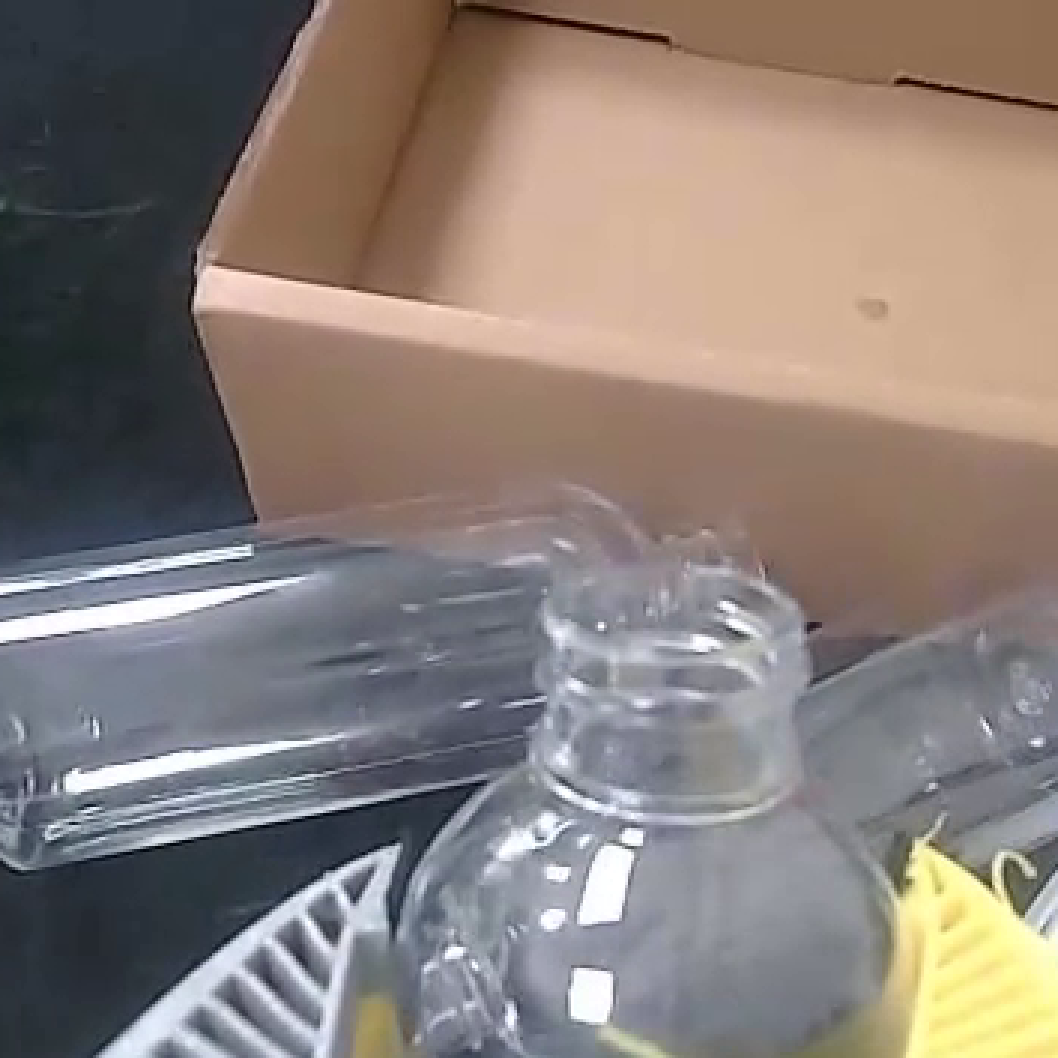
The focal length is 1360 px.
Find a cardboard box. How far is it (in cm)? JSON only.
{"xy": [733, 449], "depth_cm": 19.4}
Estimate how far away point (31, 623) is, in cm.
17.8
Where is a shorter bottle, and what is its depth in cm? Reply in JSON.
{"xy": [972, 703], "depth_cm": 19.4}
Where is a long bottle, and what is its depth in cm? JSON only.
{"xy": [258, 673], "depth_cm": 18.2}
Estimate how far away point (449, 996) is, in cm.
11.3
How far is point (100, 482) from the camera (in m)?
0.257
